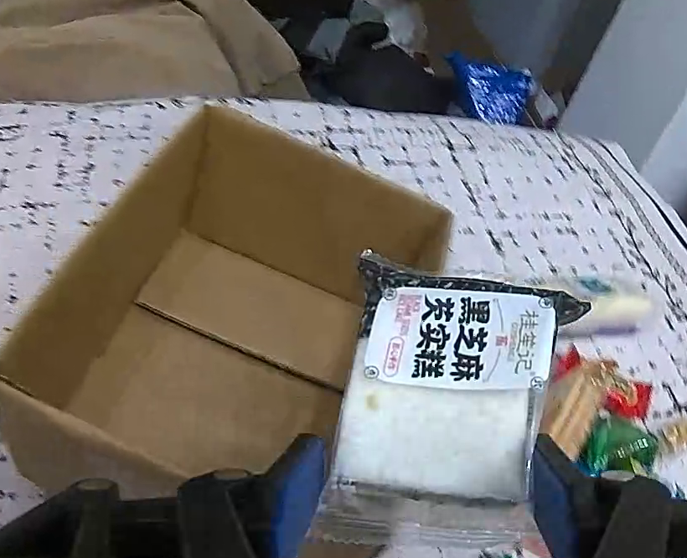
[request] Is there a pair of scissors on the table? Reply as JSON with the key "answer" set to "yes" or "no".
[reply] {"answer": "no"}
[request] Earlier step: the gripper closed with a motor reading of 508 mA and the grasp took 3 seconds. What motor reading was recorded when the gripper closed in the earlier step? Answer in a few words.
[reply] 508 mA
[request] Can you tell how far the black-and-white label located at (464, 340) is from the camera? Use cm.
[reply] 14.9 centimeters
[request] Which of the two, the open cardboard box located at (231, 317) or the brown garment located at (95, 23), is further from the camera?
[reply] the brown garment
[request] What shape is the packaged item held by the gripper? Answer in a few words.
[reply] Roughly square and flat
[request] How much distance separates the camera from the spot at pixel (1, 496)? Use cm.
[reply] 25.3 centimeters
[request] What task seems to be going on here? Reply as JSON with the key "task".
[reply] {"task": "moving packaged snacks between the table and a cardboard box"}
